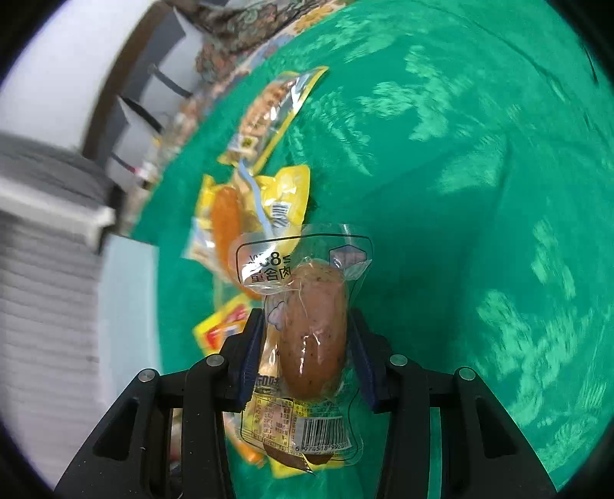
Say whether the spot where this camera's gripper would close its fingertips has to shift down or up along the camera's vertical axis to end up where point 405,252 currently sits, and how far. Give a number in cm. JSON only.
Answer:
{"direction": "up", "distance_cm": 3.8}

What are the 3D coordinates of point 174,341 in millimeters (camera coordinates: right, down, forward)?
(-182, 122, 284)

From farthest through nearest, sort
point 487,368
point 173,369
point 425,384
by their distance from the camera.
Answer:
1. point 173,369
2. point 487,368
3. point 425,384

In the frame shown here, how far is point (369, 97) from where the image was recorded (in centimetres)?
17.0

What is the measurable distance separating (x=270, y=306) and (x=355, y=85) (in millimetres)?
211

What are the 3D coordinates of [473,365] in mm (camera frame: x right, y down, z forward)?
(90, 59, 92)

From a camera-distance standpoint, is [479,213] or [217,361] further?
[479,213]

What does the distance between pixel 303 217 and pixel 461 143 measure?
12.5cm

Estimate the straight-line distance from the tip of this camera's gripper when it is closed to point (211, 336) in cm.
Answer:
12.4

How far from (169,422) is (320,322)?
0.076m

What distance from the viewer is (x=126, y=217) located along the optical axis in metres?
1.190

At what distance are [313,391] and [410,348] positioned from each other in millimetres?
61

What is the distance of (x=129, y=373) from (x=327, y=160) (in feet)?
1.417

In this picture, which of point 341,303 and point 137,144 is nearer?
point 341,303

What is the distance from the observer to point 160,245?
1.271 feet

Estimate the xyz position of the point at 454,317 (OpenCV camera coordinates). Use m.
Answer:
(0.081, 0.033, 0.106)

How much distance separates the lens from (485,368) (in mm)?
88

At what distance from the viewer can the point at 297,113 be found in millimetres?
220

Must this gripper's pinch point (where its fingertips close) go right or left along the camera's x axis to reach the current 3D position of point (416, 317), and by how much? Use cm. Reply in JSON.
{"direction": "right", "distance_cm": 6.2}

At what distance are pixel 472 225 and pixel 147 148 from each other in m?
1.526

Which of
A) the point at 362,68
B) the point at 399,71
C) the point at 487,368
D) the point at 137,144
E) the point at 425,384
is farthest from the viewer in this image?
the point at 137,144

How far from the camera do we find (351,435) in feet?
0.394

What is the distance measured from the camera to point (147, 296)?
36.1cm

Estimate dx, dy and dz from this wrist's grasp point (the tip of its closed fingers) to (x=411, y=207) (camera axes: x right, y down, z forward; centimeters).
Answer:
(6.5, -6.6, 0.5)

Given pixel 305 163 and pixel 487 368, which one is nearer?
pixel 487 368

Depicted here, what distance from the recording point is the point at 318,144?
193mm

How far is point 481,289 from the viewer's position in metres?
0.100
